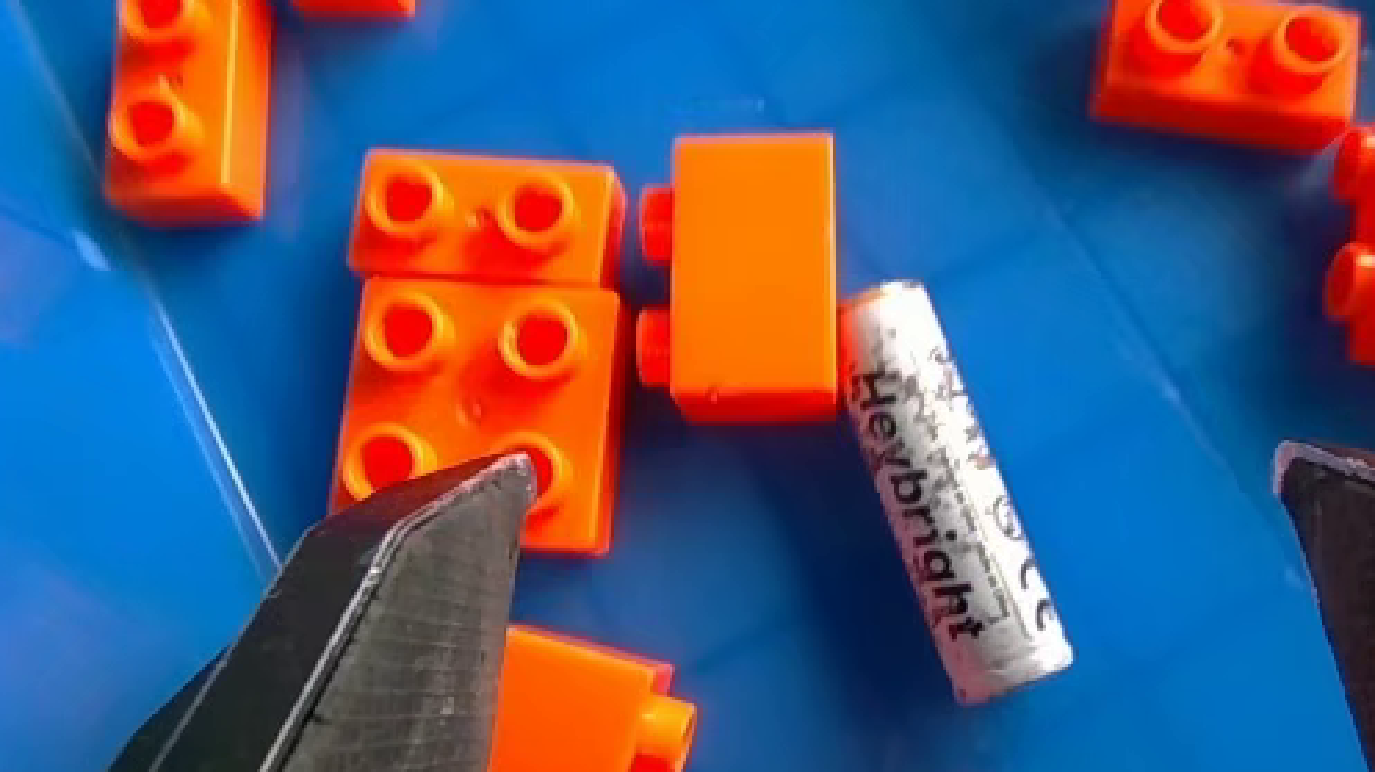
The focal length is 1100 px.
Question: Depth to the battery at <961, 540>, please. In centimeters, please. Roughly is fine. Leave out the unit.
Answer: 11

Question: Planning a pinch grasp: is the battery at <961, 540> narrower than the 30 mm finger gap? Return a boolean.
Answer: true

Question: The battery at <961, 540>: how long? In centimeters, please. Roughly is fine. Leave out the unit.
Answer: 4

